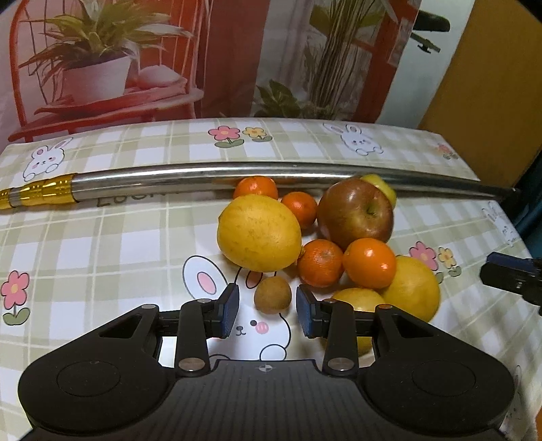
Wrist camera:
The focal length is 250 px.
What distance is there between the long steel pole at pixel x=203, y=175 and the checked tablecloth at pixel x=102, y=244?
4.4 inches

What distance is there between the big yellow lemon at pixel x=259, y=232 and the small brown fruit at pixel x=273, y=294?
1.6 inches

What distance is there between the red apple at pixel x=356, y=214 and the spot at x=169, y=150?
8.7 inches

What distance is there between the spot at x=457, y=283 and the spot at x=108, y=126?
25.6 inches

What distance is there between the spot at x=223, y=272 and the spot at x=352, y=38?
22.5 inches

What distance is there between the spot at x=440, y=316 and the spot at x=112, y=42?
24.6 inches

